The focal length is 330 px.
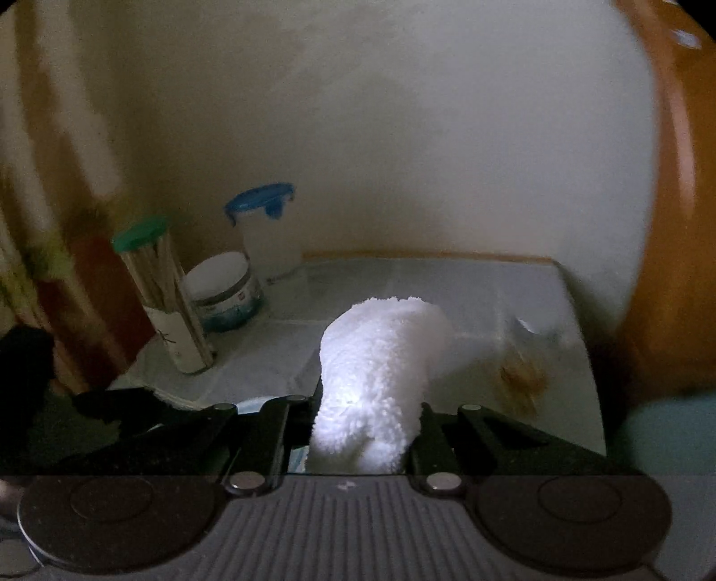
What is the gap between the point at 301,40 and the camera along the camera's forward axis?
0.369 meters

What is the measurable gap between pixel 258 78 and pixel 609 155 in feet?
1.722

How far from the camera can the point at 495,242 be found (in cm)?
45.4

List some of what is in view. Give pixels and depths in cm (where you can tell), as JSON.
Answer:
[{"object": "chopstick holder", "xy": [166, 295], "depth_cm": 30.9}, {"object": "small jar", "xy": [224, 291], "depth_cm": 39.1}, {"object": "rolled white towel", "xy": [381, 380]}]

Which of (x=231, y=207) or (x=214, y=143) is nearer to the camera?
(x=231, y=207)

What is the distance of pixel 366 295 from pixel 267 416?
1.169 feet

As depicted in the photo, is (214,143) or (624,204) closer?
(624,204)

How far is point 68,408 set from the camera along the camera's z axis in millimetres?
157

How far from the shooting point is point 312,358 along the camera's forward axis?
1.150 feet

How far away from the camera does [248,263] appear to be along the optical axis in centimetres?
42.6

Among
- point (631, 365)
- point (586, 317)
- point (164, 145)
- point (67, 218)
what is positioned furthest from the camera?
point (164, 145)

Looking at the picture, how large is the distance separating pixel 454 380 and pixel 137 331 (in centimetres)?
52.0

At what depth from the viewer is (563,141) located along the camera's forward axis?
13.26 inches

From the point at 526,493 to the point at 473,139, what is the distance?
1.473 ft

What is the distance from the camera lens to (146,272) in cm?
28.5

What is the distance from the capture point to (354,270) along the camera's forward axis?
49.4 cm

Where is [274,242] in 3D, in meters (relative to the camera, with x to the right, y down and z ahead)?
(-0.081, -0.077, 0.364)

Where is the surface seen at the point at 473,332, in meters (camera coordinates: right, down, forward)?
(0.131, 0.022, 0.337)
